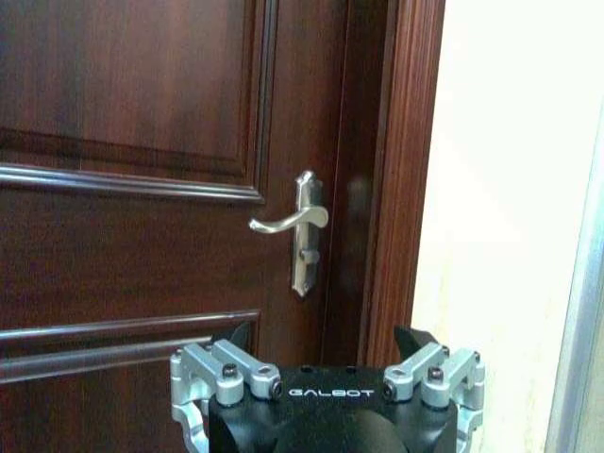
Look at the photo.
distance between the spot at <366, 140> and the silver lever handle @ <294, 224>:
0.137 m
the silver lever handle @ <294, 224> z-depth:
0.436 m
the spot at <102, 432> depth value:
0.415 m
farther from camera (the spot at <281, 106> vs the spot at <83, 140>):
the spot at <281, 106>
measured depth of the spot at <144, 249>:
0.404 m
sensor-to-spot at <366, 140> distance:
0.442 m
the spot at <16, 34> observed depth:
0.325 m
